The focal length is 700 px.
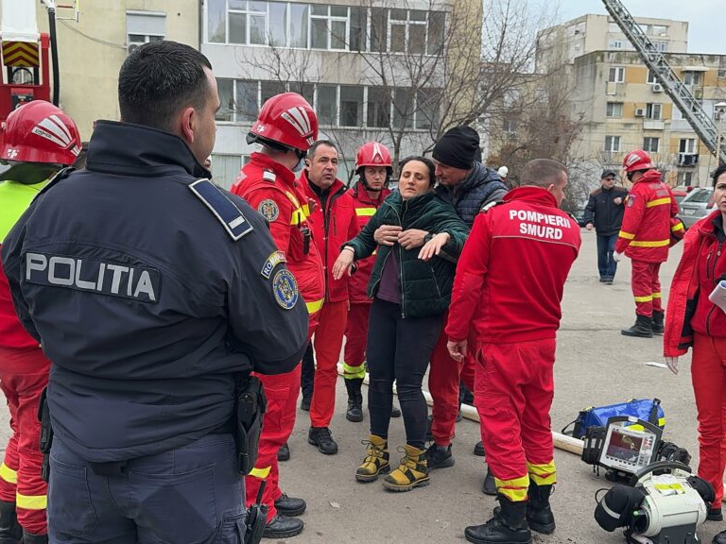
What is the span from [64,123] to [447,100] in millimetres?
25084

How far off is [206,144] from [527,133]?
30.5m

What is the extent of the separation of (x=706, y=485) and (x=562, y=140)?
101ft

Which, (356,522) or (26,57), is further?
(26,57)

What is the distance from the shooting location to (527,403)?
144 inches

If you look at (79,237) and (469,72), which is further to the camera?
(469,72)

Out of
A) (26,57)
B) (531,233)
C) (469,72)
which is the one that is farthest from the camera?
(469,72)

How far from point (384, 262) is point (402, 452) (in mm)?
1362

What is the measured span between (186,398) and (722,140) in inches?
1736

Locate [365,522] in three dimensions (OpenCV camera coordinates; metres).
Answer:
(0.01, 1.34, 3.73)

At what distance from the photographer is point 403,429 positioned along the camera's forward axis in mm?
5224

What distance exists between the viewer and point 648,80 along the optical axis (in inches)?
2065

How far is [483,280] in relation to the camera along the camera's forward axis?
3.64 metres

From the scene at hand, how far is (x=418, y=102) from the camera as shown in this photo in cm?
2732

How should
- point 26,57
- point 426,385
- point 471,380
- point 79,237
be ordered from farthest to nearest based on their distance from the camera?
point 26,57, point 426,385, point 471,380, point 79,237

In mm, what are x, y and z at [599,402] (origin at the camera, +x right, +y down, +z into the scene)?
(1978, 1094, 5839)

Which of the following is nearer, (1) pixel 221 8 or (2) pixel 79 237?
(2) pixel 79 237

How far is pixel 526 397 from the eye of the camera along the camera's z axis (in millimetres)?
3673

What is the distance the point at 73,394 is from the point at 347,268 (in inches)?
98.9

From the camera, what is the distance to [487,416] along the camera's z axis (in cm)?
359

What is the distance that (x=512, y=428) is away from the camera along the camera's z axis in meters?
3.55

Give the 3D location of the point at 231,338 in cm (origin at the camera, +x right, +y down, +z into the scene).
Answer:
(-36, 18, 192)

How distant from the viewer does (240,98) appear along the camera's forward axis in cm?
2899
